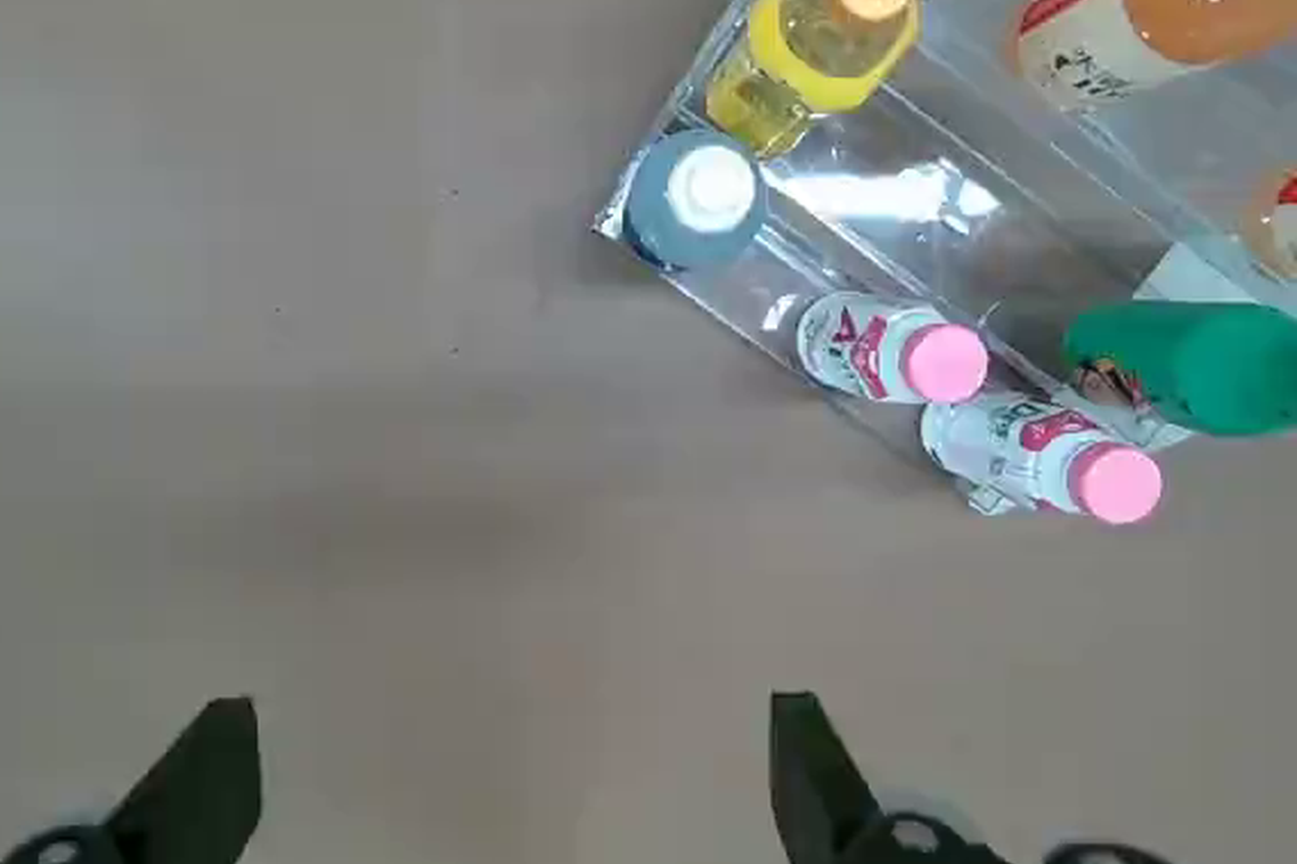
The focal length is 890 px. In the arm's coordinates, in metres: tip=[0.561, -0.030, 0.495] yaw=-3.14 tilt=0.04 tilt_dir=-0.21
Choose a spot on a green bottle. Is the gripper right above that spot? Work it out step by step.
Green bottle: at (1213, 365)
Going straight down, the gripper lands at: (588, 394)
Gap right in the image ≈ 0.296 m
Gap up in the image ≈ 0.037 m
Image right, in the arm's axes = (cos(yaw), sin(yaw)) = (cos(-3.14), sin(-3.14)) = (-1.000, -0.002)
Image up, in the arm's axes = (-sin(yaw), cos(yaw)) = (0.002, -1.000)
Move = gap right × image right + gap up × image up = 0.296 × (-1.000, -0.002) + 0.037 × (0.002, -1.000) = (-0.296, -0.038) m
Target = tip + move = (0.561, -0.030) + (-0.296, -0.038) = (0.265, -0.068) m
Length of the move = √((-0.296)² + (-0.038)²) = 0.298 m
Lined up (within 0.02 m)? 0.298 ≥ 0.02, so no
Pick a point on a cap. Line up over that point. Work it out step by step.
Cap: at (1118, 479)
Going straight down, the gripper lands at: (588, 394)
Gap right in the image ≈ 0.269 m
Gap up in the image ≈ -0.022 m
Image right, in the arm's axes = (cos(yaw), sin(yaw)) = (cos(-3.14), sin(-3.14)) = (-1.000, -0.002)
Image up, in the arm's axes = (-sin(yaw), cos(yaw)) = (0.002, -1.000)
Move = gap right × image right + gap up × image up = 0.269 × (-1.000, -0.002) + (-0.022) × (0.002, -1.000) = (-0.269, 0.021) m
Target = tip + move = (0.561, -0.030) + (-0.269, 0.021) = (0.292, -0.009) m
Length of the move = √((-0.269)² + 0.021²) = 0.270 m
Lined up before moving (within 0.02 m)? 0.270 ≥ 0.02, so no
